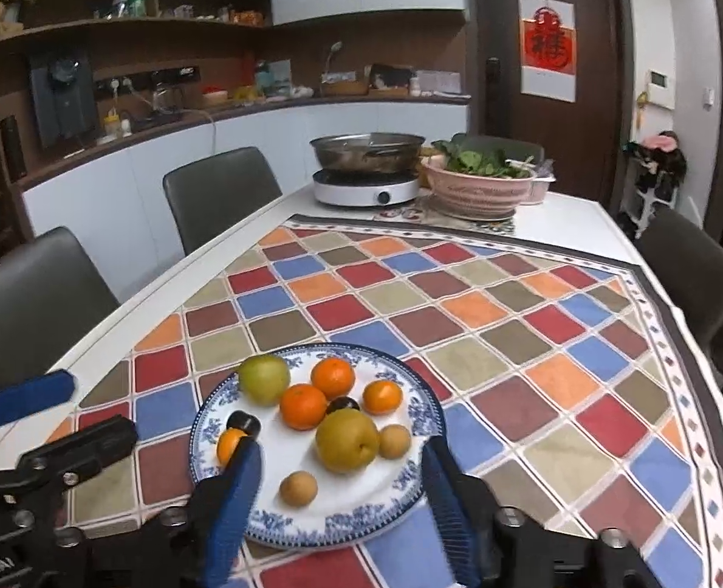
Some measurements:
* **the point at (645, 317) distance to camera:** 44.4 cm
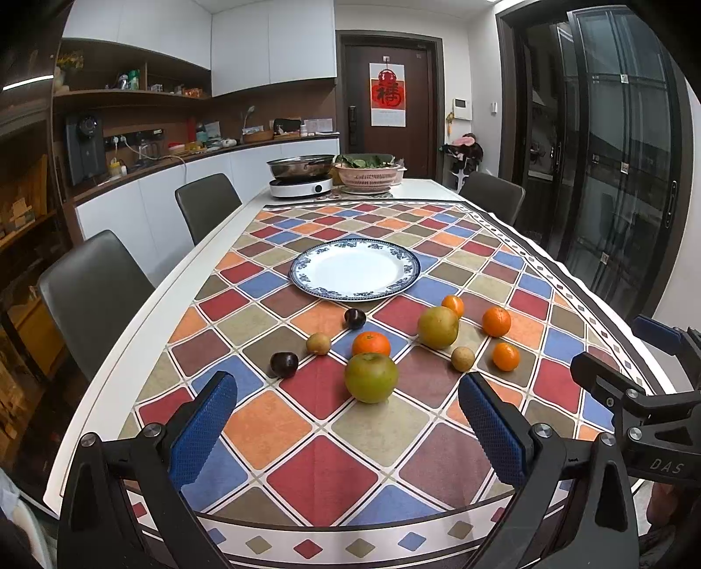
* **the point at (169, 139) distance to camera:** 145.8 cm
